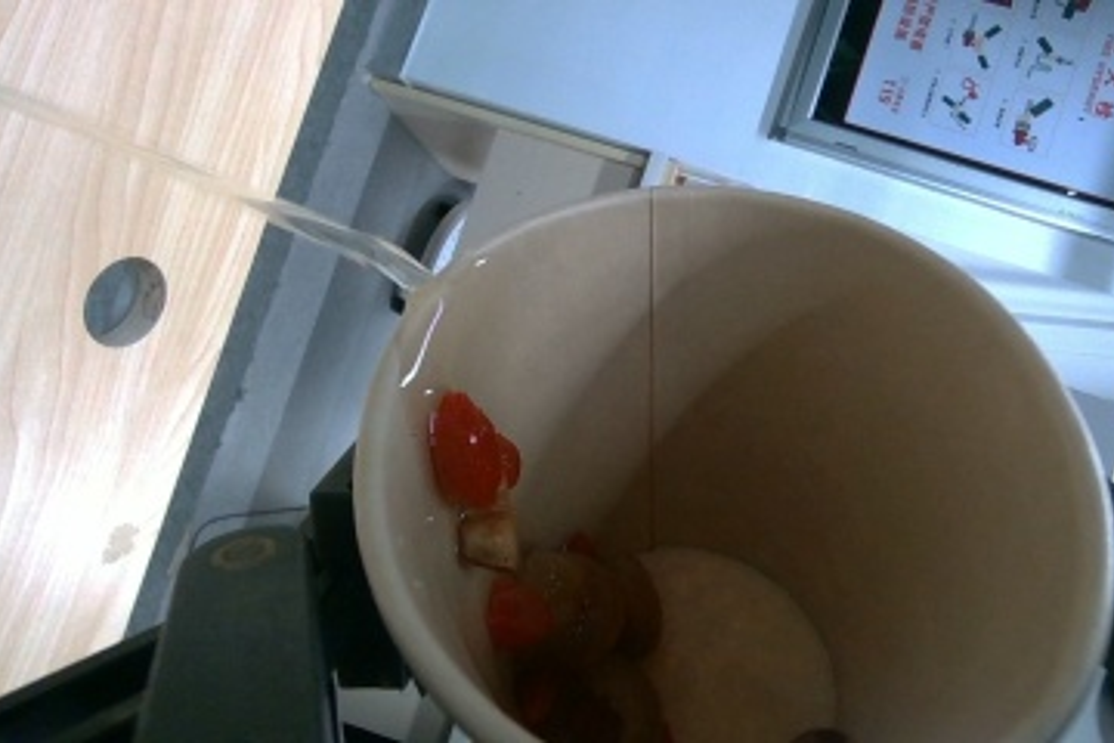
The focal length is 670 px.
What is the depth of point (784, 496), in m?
0.140
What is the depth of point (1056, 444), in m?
0.076
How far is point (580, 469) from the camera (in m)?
0.134
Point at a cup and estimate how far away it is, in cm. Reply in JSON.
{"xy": [772, 394], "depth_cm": 12.6}
